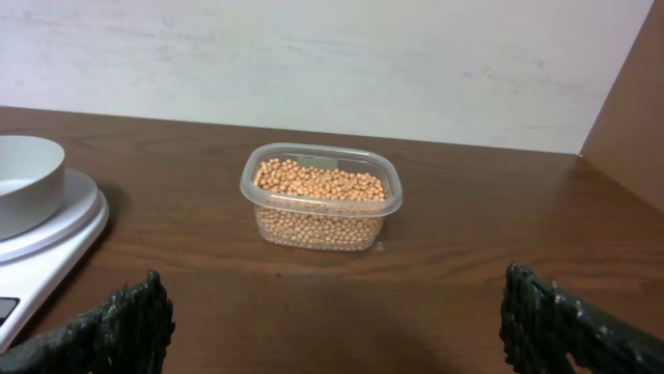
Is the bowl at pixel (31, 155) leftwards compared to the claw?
yes

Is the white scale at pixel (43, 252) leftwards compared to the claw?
yes

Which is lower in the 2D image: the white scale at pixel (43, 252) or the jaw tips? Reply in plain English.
In the 2D image, the jaw tips appear lower than the white scale at pixel (43, 252).

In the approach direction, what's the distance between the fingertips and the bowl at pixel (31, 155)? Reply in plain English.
Along the tool axis, the bowl at pixel (31, 155) sits beyond the tool tip by 223 millimeters.

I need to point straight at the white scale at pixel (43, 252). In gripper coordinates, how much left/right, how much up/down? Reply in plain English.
To center the white scale at pixel (43, 252) on the tool axis, the gripper moves 238 millimeters to the left and 95 millimeters down.

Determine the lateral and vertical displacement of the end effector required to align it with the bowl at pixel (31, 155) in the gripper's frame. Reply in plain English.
In the end effector's frame, pointing the fingers straight at the bowl at pixel (31, 155) calls for a shift of 281 millimeters to the left and 33 millimeters down.

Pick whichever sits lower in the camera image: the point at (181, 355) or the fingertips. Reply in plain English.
In the camera image, the point at (181, 355) appears lower than the fingertips.

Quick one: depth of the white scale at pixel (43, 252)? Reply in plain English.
The white scale at pixel (43, 252) sits 276 millimeters from the camera.

